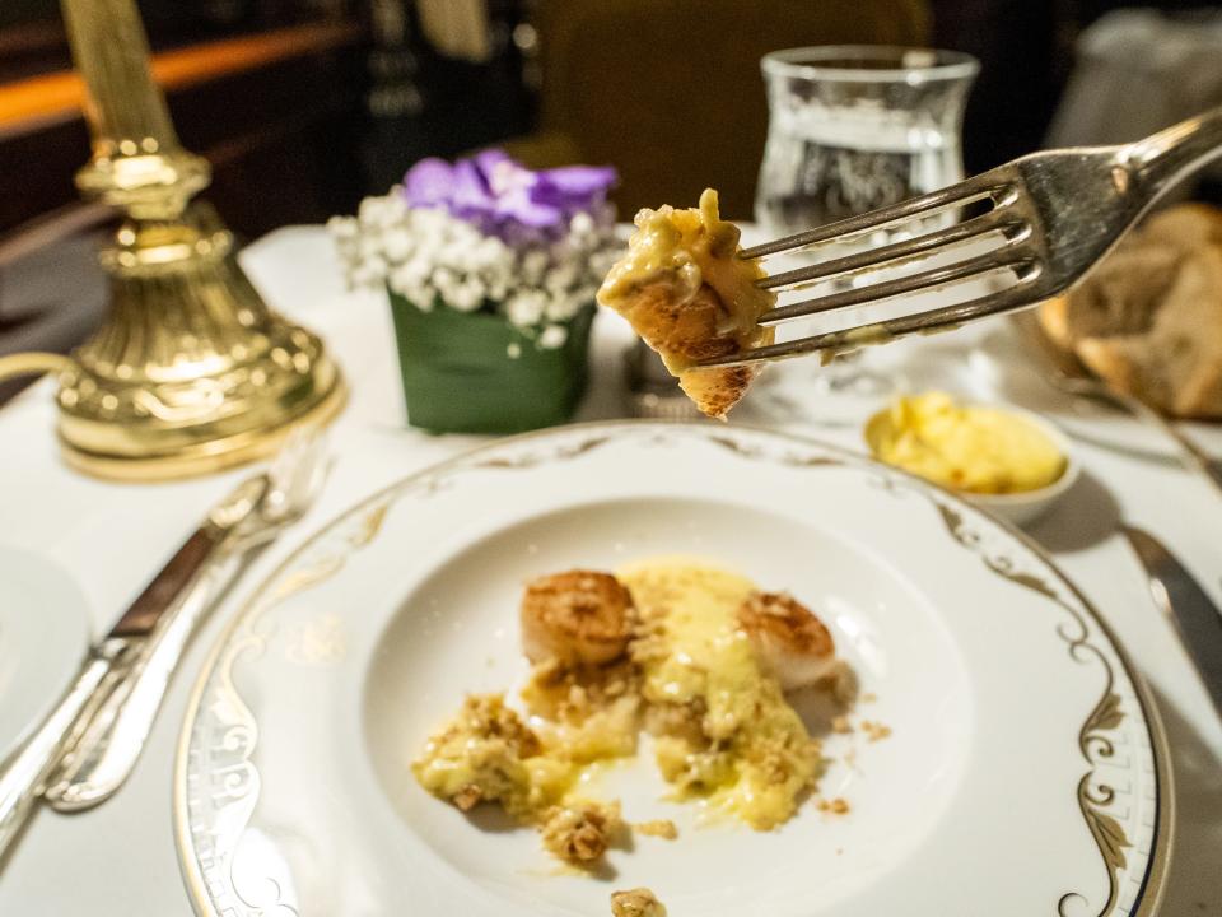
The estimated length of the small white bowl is 7.8 centimetres.
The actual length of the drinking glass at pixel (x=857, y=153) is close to 17.6 centimetres.
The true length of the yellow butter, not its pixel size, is 8.1 centimetres.
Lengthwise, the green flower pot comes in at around 8.3 centimetres.
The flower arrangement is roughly 12.0 centimetres across.
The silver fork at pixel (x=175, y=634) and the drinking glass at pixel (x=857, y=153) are 35.9 centimetres apart.
